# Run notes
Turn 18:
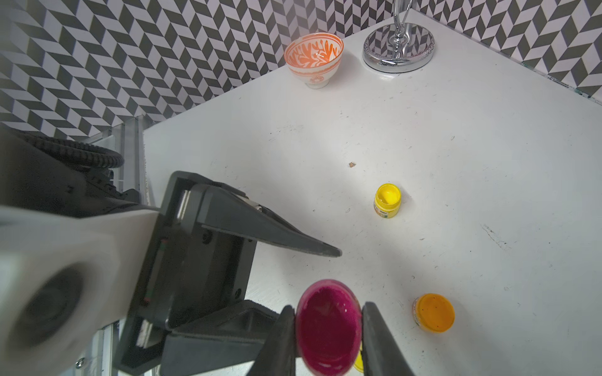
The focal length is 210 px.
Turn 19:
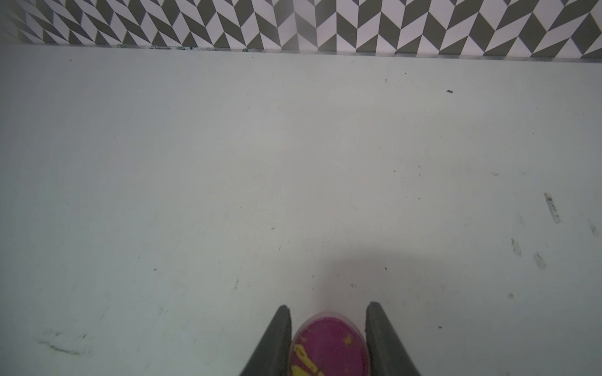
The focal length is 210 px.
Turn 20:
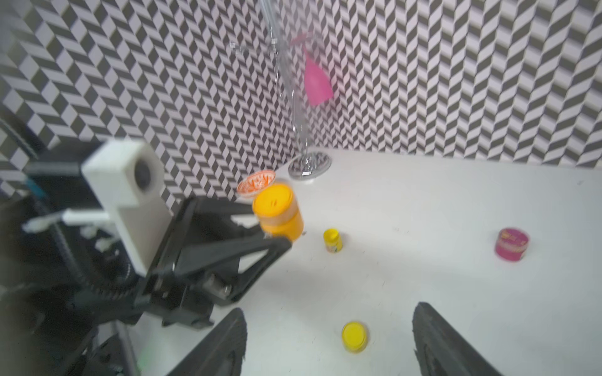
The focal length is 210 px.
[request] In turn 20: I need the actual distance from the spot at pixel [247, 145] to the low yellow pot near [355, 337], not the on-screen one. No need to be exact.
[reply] 630 mm
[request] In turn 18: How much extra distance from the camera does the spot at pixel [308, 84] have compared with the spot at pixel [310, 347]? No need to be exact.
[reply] 338 mm
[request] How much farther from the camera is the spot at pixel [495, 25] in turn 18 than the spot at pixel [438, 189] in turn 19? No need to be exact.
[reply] 258 mm
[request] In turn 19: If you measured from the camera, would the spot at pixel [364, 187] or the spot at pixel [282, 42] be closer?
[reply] The spot at pixel [364, 187]
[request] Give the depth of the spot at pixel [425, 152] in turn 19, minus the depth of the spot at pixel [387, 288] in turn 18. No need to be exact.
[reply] -64 mm
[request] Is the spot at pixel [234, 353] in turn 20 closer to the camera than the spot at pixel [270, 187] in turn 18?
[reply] Yes
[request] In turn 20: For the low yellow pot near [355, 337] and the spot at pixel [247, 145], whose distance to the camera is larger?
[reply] The spot at pixel [247, 145]
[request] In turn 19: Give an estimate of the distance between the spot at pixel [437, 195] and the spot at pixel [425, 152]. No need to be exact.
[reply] 41 mm
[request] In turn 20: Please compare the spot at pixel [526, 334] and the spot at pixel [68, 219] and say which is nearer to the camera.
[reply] The spot at pixel [68, 219]
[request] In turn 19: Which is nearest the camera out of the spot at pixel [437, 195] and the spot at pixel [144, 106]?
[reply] The spot at pixel [437, 195]
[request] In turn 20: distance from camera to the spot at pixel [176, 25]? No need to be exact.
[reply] 519 mm
